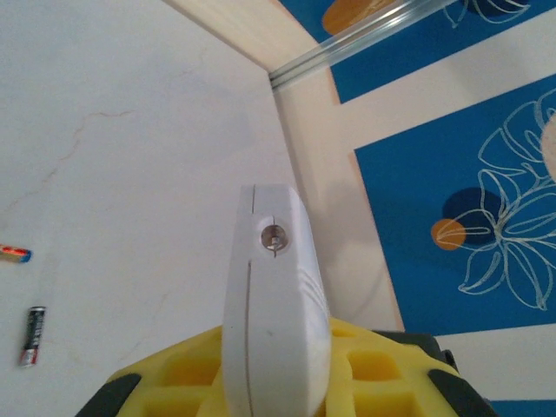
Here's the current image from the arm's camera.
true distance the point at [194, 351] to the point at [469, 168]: 0.71 metres
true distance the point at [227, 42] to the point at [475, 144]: 0.52 metres
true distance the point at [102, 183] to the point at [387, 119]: 0.59 metres
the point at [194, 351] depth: 0.07 metres
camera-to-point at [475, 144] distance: 0.65 metres
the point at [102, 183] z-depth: 0.35 metres
